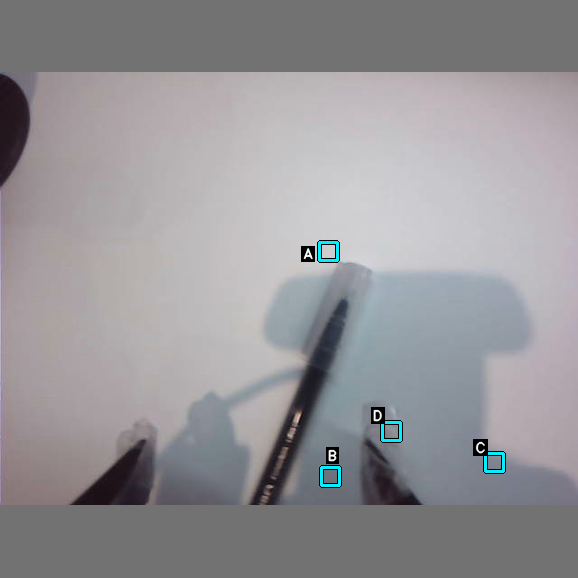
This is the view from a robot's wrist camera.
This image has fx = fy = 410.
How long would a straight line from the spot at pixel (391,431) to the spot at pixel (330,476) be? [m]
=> 0.024 m.
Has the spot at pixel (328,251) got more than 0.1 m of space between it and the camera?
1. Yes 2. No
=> 1
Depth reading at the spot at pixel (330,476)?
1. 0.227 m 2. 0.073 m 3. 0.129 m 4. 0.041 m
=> 3
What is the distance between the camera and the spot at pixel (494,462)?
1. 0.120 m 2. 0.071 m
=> 1
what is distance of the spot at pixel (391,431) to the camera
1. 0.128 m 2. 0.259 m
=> 1
